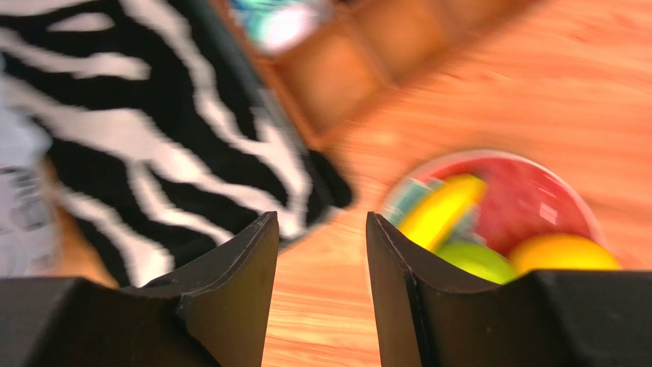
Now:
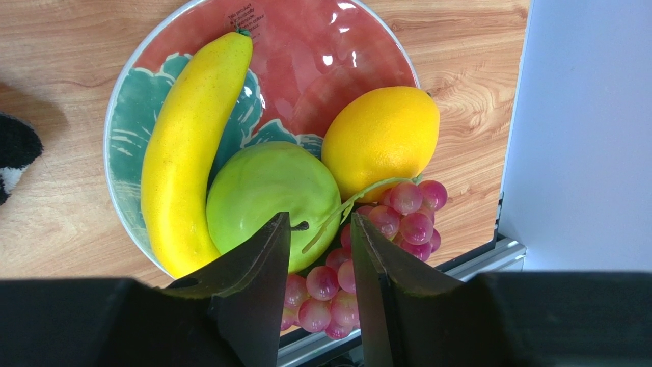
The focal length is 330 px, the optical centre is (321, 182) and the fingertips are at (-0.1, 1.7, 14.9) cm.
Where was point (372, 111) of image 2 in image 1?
[554, 243]
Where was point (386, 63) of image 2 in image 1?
[571, 220]
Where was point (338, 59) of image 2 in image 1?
[533, 208]
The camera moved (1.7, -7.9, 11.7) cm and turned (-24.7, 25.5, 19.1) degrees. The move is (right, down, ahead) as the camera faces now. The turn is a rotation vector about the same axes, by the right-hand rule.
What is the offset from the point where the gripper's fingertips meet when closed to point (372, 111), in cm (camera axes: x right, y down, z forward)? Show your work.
In image 1: (554, 243)
Lens distortion: small
Corrected for the turn = (554, 243) rotated by (24.7, -25.5, -19.1) degrees = (368, 53)
Parallax in y = 53 - 111 = -58 px
Pixels from centre = 53 - 182 = -129 px
Depth = (focal length * move down - pixels from centre * move ahead) / parallax = (330 * (-7.9) - (-129) * 11.7) / (-58) = (-2607 - (-1509.3)) / (-58) = -1097.7 / (-58) = 18.9 cm
Right of the camera = (x - centre x) * depth / focal length = (372 - 321) * 18.9 / 330 = 2.9 cm
Down from the camera = (y - centre y) * depth / focal length = (111 - 182) * 18.9 / 330 = -4.1 cm
From the fingertips = (right, down, depth) - fingertips = (2.9, -4.1, 18.9) - (-0.1, 1.7, 14.9) = (3.0, -5.8, 4.0) cm
Between the fingers? no
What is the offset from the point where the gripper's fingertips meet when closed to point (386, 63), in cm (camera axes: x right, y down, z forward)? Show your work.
In image 1: (571, 220)
Lens distortion: small
Corrected for the turn = (571, 220) rotated by (24.7, -25.5, -19.1) degrees = (377, 27)
Parallax in y = 27 - 63 = -36 px
Pixels from centre = 27 - 182 = -155 px
Depth = (focal length * move down - pixels from centre * move ahead) / parallax = (330 * (-7.9) - (-155) * 11.7) / (-36) = (-2607 - (-1813.5)) / (-36) = -793.5 / (-36) = 22.0 cm
Right of the camera = (x - centre x) * depth / focal length = (386 - 321) * 22.0 / 330 = 4.3 cm
Down from the camera = (y - centre y) * depth / focal length = (63 - 182) * 22.0 / 330 = -7.9 cm
From the fingertips = (right, down, depth) - fingertips = (4.3, -7.9, 22.0) - (-0.1, 1.7, 14.9) = (4.4, -9.6, 7.1) cm
Between the fingers? no
